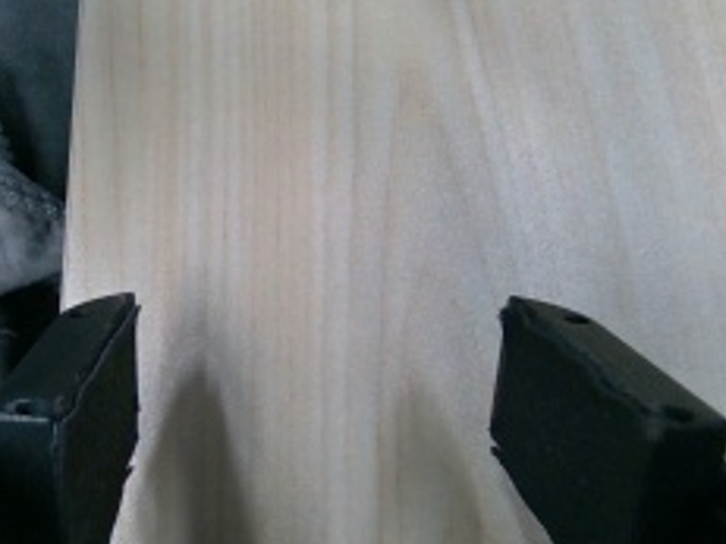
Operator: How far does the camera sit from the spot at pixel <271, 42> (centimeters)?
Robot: about 14.7 centimeters
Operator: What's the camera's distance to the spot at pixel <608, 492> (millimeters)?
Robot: about 77 millimeters
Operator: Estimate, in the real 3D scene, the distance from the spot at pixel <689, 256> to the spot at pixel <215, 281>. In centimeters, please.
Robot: about 9.0 centimeters
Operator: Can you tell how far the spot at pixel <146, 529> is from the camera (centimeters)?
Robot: about 11.0 centimeters
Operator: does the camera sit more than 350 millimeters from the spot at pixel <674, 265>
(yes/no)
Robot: no
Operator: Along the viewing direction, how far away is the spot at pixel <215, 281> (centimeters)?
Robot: about 12.7 centimeters
